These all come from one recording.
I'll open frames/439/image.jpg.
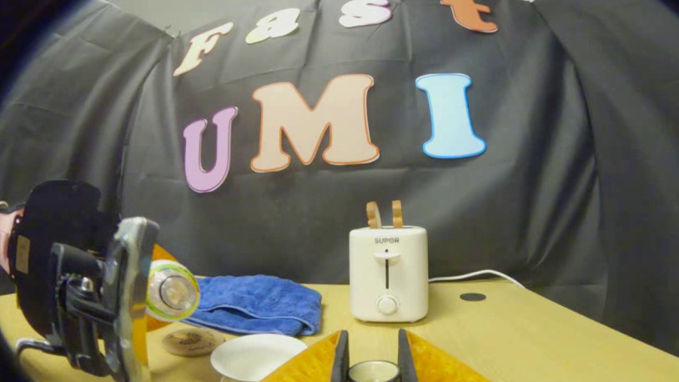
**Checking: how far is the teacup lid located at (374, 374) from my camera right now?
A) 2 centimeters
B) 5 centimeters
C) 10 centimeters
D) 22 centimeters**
C)

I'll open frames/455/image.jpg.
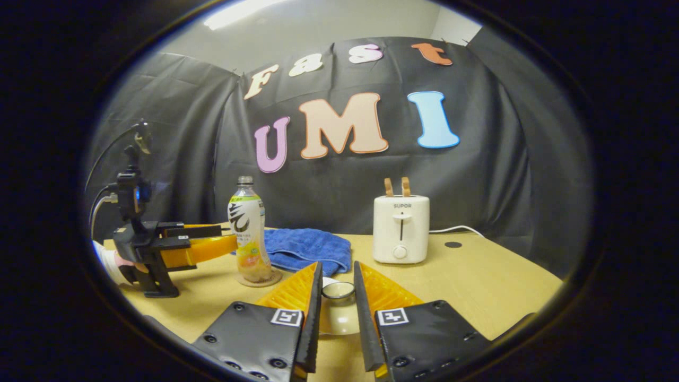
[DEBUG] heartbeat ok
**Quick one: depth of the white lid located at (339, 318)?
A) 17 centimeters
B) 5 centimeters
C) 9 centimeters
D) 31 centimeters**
C)

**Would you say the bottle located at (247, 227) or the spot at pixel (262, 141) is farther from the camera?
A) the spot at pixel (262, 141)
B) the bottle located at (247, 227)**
A)

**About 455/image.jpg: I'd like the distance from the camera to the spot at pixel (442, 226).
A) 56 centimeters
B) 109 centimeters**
A)

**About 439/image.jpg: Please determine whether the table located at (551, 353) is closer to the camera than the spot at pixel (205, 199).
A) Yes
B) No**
A)

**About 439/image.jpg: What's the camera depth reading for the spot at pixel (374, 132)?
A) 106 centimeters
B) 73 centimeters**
B)

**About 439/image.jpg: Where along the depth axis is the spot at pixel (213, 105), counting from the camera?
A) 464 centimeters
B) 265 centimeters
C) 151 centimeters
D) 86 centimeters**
D)

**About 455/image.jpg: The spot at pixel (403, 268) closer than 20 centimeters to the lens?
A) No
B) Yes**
A)

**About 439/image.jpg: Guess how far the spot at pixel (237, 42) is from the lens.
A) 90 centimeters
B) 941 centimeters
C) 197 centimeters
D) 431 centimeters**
A)

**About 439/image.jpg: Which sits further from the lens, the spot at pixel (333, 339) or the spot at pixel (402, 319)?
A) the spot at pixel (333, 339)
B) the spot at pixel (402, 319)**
B)

